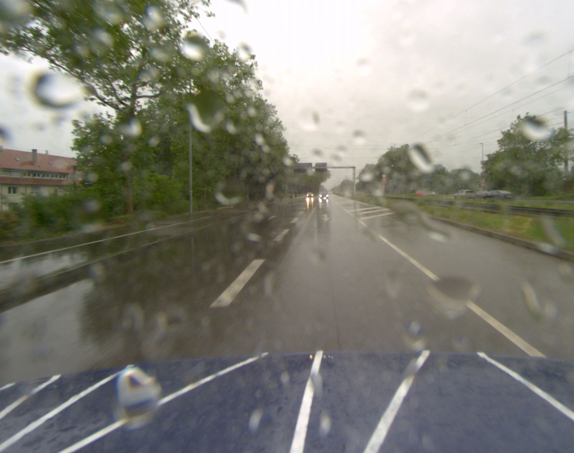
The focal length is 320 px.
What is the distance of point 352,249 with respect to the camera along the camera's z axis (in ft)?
28.9

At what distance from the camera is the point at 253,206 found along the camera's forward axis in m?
33.7

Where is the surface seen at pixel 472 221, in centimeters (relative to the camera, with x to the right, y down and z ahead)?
(694, -16, 1109)

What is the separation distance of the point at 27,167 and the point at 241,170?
163 feet

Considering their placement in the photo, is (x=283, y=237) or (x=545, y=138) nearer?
(x=283, y=237)

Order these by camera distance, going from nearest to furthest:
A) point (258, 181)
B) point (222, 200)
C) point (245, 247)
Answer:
point (245, 247) < point (222, 200) < point (258, 181)

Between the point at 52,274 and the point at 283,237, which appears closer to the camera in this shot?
the point at 52,274

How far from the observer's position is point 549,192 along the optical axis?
41013mm

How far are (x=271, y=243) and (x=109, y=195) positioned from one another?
10.1 metres

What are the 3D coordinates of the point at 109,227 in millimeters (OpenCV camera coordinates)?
(-7854, -38, 15250)

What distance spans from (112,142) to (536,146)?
5580 centimetres

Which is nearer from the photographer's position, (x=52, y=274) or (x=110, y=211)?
(x=52, y=274)

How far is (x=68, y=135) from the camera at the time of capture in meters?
15.4

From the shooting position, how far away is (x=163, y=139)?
3756cm

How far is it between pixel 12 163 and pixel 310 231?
7040cm

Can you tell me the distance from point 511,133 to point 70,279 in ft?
190

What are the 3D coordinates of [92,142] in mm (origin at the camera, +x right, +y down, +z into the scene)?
(-8554, -3795, 14778)

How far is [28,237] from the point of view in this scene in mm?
12151

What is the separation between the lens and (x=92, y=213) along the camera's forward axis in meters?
13.9

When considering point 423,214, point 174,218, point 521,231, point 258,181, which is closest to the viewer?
point 521,231

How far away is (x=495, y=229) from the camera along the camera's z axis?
9.41m

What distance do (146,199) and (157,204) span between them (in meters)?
2.21

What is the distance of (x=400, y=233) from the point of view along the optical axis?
36.4 feet
